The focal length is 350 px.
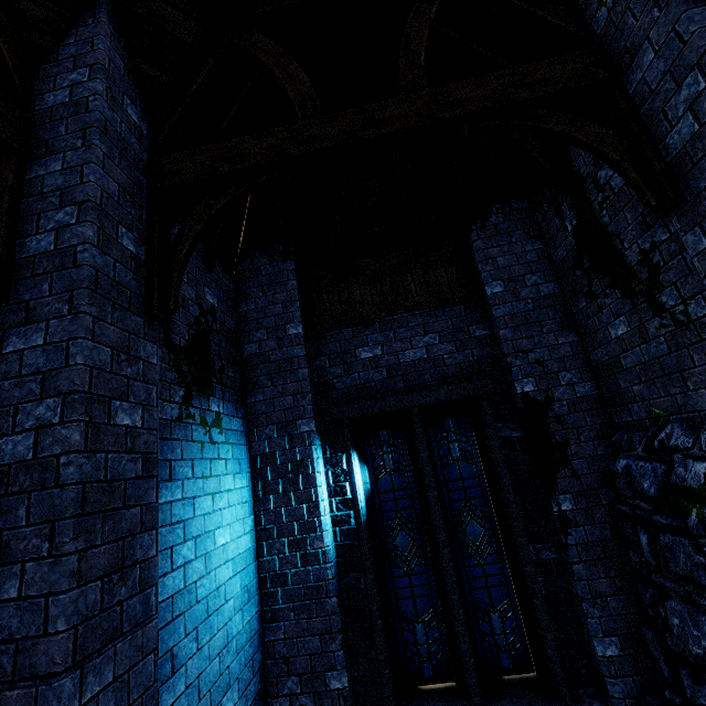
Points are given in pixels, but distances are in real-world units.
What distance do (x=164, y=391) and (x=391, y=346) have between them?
3.17m

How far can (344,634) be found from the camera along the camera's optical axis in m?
4.44

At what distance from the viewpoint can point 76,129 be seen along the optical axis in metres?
2.92

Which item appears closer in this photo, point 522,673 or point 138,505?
point 138,505

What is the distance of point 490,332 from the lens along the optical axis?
5.32m

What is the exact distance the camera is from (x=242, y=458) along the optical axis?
500 cm

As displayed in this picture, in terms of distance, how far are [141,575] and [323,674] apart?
305 centimetres

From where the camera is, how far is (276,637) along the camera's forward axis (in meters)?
4.34

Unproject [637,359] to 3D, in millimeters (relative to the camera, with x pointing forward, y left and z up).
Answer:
(3959, -3186, -68)

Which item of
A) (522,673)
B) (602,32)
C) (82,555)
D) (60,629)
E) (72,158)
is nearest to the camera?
(60,629)

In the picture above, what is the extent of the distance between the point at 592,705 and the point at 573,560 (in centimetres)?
155

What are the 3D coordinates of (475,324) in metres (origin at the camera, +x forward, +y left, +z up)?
(5.38, -1.88, 0.43)

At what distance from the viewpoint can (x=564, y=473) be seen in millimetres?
4418

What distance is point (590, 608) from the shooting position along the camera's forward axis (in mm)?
4008

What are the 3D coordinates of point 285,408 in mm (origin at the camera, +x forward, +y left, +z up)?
(5121, 984, -808)

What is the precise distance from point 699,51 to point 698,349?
2.28 m

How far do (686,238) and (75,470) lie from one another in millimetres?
4597

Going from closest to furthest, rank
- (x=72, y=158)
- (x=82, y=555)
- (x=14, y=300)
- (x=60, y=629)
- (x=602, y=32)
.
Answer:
(x=60, y=629) < (x=82, y=555) < (x=14, y=300) < (x=72, y=158) < (x=602, y=32)

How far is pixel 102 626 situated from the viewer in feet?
6.86

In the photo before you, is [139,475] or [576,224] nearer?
[139,475]

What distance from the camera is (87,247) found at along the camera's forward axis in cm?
257

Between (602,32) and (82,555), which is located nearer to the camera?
(82,555)

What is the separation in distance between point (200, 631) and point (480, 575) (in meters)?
3.49
